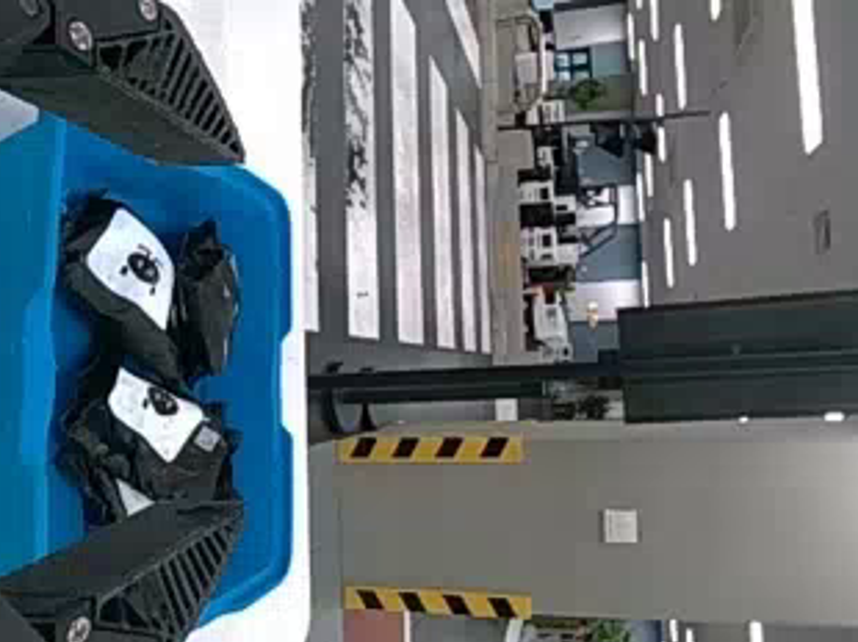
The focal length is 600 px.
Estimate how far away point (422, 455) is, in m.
2.524
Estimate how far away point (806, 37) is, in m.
4.146
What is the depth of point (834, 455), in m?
2.209
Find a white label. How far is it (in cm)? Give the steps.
Location: (128, 264)
Edges: (102, 234), (171, 302)
Size in the image = sqrt((171 - 102)**2 + (302 - 234)**2) = 97 px
True size ~ 6.0 cm
Distance = focal length * true size / size in the image = 600 * 6.0 / 97 = 37.1 cm
